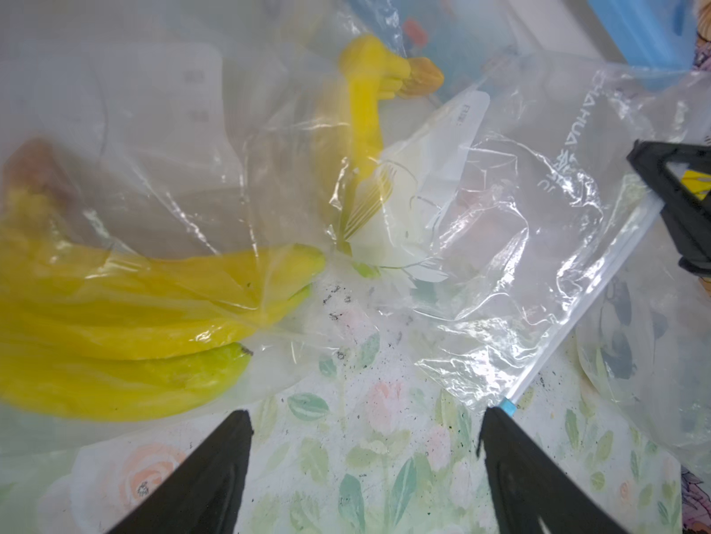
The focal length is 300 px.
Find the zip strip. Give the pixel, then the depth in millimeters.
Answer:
(589,300), 192 millimeters

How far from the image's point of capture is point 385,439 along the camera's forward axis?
27.6 cm

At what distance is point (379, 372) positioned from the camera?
27.9 centimetres

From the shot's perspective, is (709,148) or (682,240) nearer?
(709,148)

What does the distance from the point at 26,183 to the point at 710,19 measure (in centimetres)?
83.1

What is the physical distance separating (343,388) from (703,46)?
754 mm

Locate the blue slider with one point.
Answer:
(509, 407)

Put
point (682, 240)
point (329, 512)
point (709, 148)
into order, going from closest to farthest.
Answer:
1. point (709, 148)
2. point (682, 240)
3. point (329, 512)

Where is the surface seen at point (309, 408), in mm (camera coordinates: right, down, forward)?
(-37, 108, 249)

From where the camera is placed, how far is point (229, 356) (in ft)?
0.629

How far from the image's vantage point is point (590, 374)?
0.418 m

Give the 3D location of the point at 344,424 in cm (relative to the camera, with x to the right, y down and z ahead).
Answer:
(-0.9, 12.6, 26.1)

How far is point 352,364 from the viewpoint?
268 mm

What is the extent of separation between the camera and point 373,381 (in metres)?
0.275

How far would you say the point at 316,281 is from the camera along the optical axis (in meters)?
0.259

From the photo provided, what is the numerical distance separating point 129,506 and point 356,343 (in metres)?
0.176

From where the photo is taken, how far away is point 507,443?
0.080 metres

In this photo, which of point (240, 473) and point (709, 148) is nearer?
point (240, 473)

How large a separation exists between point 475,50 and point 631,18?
0.107 metres
